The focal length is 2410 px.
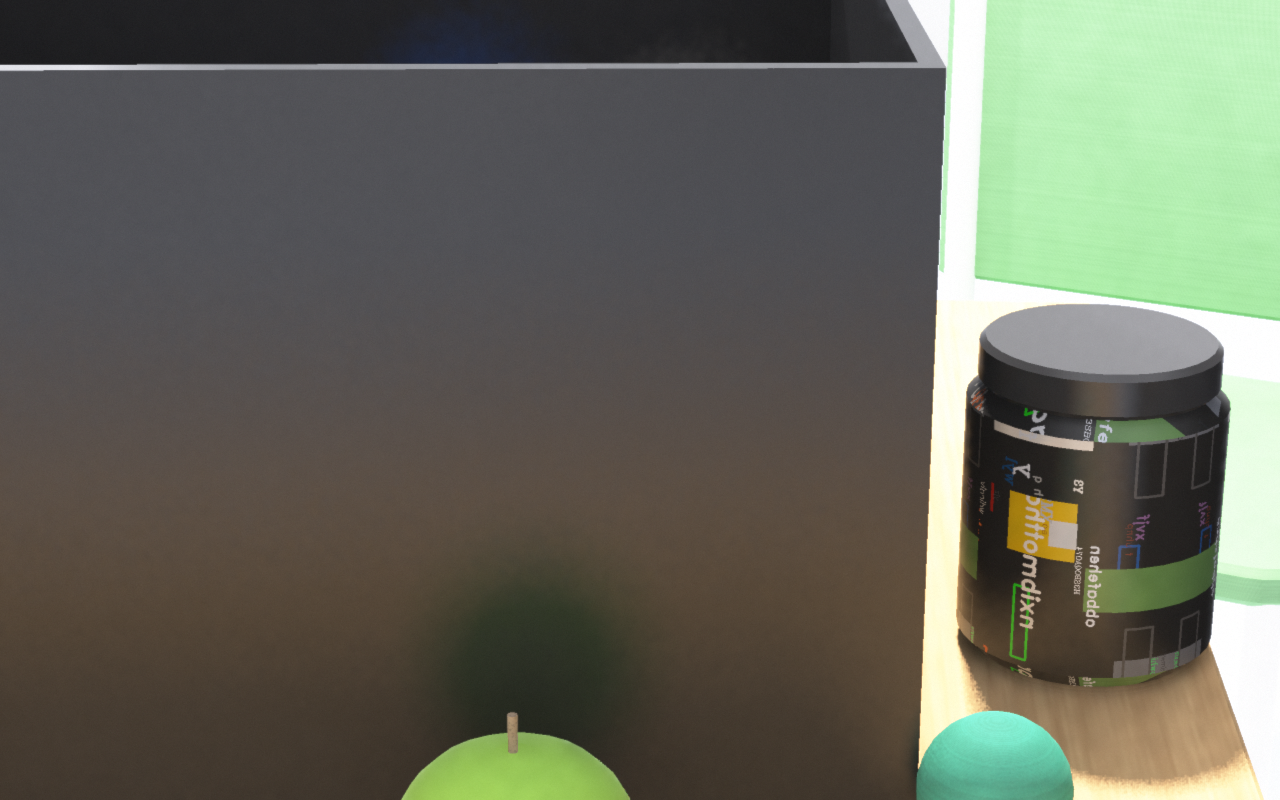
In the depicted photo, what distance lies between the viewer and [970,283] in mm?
2170

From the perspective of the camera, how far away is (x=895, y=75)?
601 mm

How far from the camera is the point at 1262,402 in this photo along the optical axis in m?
2.034

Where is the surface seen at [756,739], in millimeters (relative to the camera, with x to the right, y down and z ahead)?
(32, 93, 663)

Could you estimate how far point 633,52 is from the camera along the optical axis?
2.937 feet

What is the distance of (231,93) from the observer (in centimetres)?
60.2

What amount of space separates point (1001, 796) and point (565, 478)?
0.469 feet

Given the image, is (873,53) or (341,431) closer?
(341,431)

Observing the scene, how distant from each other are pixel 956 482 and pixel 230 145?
408 millimetres

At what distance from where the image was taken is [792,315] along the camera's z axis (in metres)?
0.622

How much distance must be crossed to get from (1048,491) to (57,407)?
0.302m

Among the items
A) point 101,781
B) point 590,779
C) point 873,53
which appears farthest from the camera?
point 873,53

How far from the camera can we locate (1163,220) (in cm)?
207.2

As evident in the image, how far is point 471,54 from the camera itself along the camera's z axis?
896 mm

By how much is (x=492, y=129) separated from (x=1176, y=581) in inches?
11.11

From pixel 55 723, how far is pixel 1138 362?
33.9 cm

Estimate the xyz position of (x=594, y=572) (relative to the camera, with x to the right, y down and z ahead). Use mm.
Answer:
(-12, 46, 646)

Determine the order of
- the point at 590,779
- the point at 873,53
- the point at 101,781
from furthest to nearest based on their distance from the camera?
1. the point at 873,53
2. the point at 101,781
3. the point at 590,779

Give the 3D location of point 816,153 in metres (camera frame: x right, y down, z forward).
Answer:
(0.045, -0.062, 0.607)

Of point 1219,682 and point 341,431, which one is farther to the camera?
point 1219,682

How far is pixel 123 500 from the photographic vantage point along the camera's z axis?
639 mm

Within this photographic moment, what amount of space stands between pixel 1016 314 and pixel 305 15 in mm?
291

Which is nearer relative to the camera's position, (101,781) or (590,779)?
(590,779)
